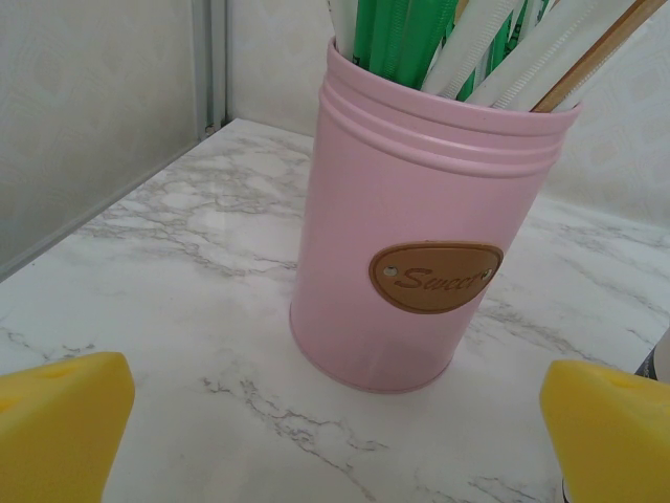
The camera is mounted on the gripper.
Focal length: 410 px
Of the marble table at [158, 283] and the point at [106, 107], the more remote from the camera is the point at [106, 107].
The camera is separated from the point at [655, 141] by 406 mm.
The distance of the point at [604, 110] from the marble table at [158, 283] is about 437 mm.
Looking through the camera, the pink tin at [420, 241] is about 158 mm away.
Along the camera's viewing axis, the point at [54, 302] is 236 mm out.
